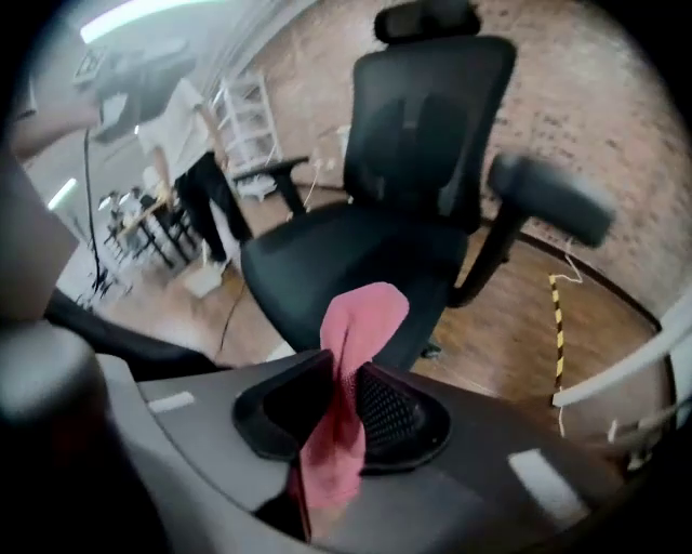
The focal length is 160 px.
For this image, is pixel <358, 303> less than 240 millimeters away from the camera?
Yep
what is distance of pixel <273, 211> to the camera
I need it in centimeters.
189.0
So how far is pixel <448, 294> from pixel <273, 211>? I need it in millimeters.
2157
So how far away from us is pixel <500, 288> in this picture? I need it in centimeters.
74.1
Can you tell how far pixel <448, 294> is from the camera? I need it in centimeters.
23.8
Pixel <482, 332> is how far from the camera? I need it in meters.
0.607
